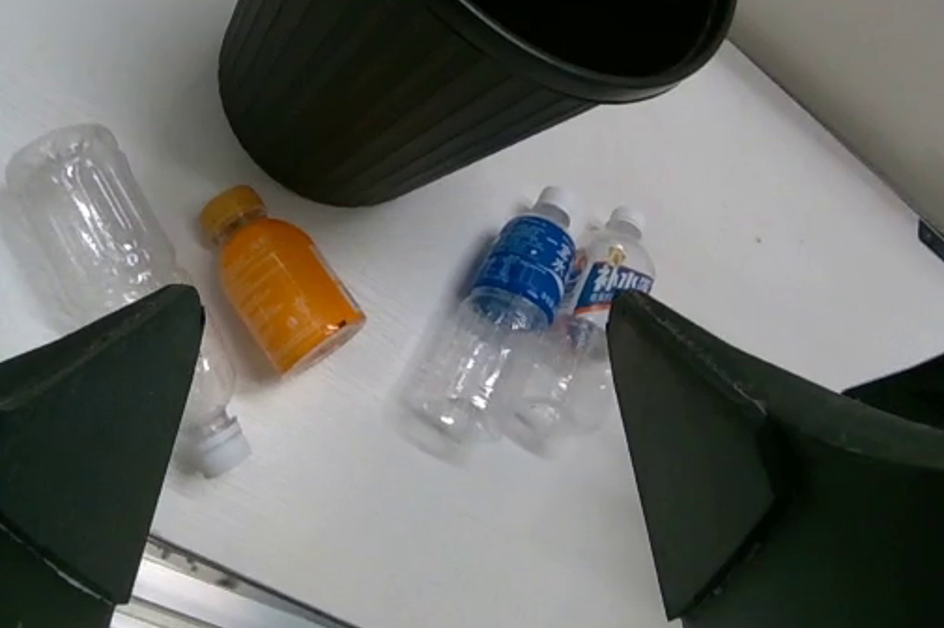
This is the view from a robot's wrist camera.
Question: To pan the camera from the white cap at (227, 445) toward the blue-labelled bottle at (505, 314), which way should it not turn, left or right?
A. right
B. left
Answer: B

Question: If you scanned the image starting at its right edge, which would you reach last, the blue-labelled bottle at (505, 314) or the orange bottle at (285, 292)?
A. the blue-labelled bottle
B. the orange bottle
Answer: B

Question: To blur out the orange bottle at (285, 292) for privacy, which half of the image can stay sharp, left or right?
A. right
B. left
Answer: A

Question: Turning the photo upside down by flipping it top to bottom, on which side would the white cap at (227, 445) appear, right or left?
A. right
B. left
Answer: B

